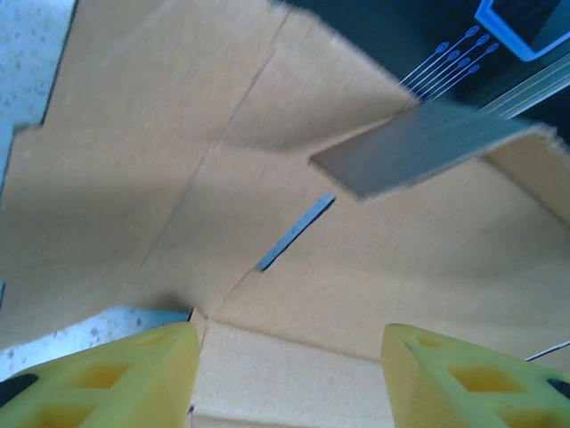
(1) Now find how far the spot at pixel (535,276) is from the spot at pixel (363,415).
Options: 42.6 centimetres | 25.3 centimetres | 15.1 centimetres
Solution: 15.1 centimetres
(2) Find the depth of the spot at pixel (238,340).
Options: 11.6 centimetres | 3.2 centimetres | 6.1 centimetres | 22.0 centimetres
Solution: 22.0 centimetres
(3) Find the depth of the spot at pixel (86,337).
Options: 17.3 centimetres | 27.0 centimetres
Solution: 17.3 centimetres
(4) Of the spot at pixel (435,61) and the spot at pixel (363,415), which is a longer way from the camera?
Options: the spot at pixel (363,415) | the spot at pixel (435,61)
Solution: the spot at pixel (435,61)
(5) distance from camera to the spot at pixel (453,193)?
Options: 15.7 centimetres | 7.2 centimetres
Solution: 15.7 centimetres
